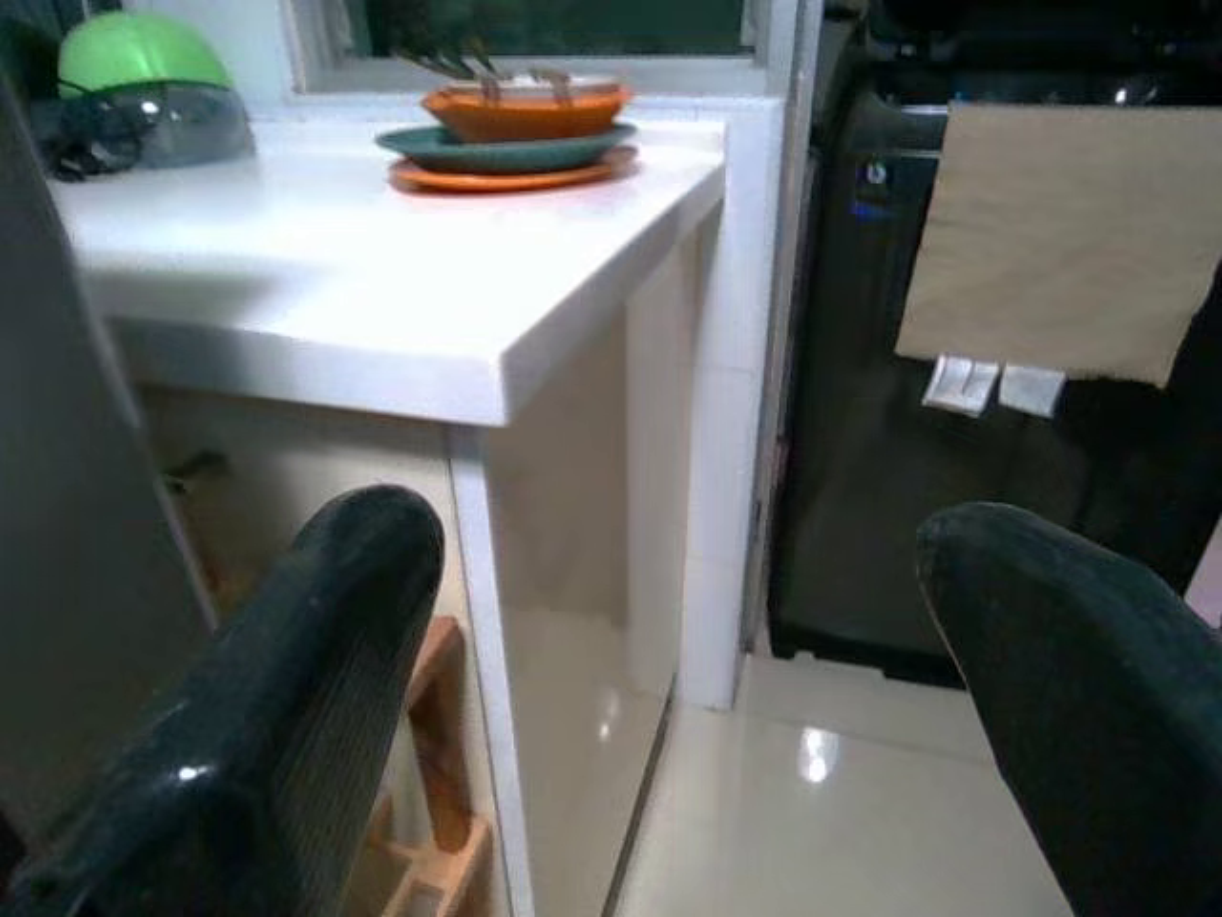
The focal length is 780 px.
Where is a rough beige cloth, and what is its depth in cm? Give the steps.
Location: (1070, 230)
Edge pixels: (1053, 367), (1077, 107)
Apparent size = sqrt((1077 - 1053)^2 + (367 - 107)^2) = 261 px
Actual size: about 27.7 cm
Depth = focal length * actual size / apparent size = 780 * 27.7 / 261 = 82.8 cm
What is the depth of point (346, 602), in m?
0.073
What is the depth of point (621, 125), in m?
0.707
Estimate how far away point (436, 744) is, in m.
0.459
